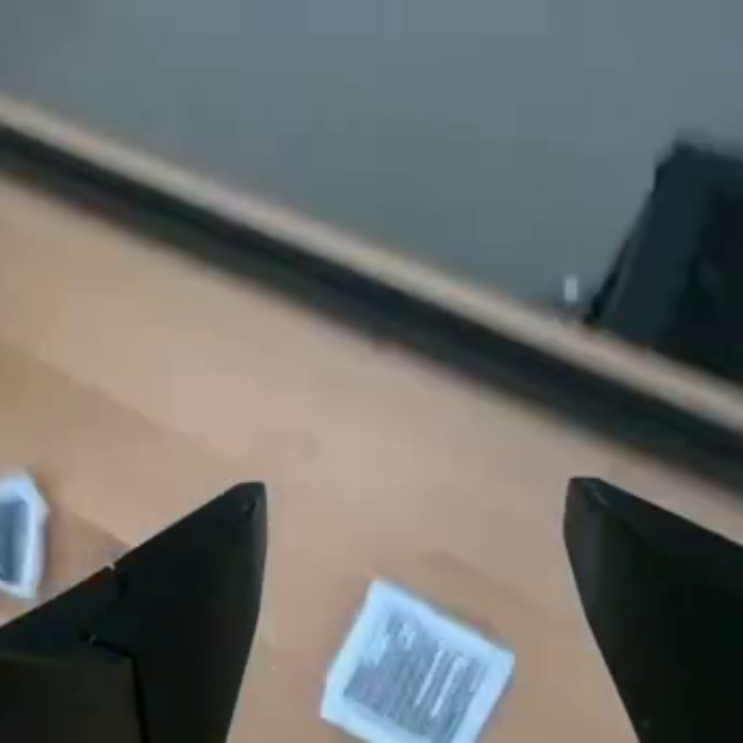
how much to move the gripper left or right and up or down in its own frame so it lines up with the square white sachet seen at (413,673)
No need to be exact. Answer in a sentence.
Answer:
The sideways and vertical offset from the gripper's axis to the square white sachet seen at (413,673) is 1 centimetre to the right and 12 centimetres down.
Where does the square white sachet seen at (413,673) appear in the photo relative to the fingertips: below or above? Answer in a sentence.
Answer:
In the photo, the square white sachet seen at (413,673) is below the fingertips.
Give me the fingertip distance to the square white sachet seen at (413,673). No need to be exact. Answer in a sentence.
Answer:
The separation between the fingertips and the square white sachet seen at (413,673) measures 15 centimetres.
